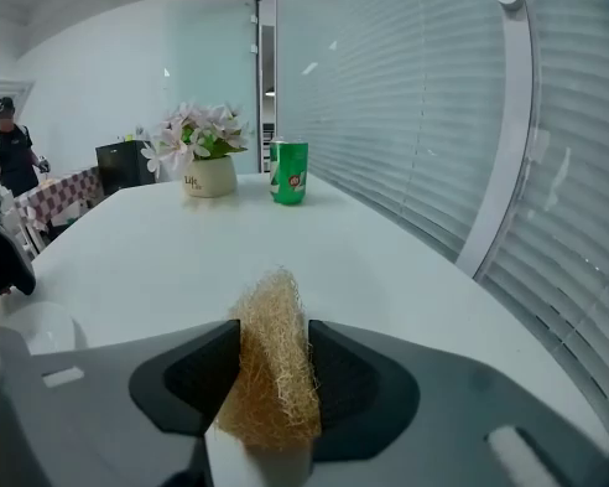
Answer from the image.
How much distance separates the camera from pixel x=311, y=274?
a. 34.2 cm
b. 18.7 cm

b

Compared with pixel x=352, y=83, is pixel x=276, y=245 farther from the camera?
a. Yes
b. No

b

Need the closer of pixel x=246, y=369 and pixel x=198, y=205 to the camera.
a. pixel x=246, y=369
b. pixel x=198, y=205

a

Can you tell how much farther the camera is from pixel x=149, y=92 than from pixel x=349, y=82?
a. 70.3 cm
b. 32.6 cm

a

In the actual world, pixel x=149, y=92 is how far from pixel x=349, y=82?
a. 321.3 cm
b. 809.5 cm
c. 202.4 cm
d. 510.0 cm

c

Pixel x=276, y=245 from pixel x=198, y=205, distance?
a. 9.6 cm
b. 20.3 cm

b

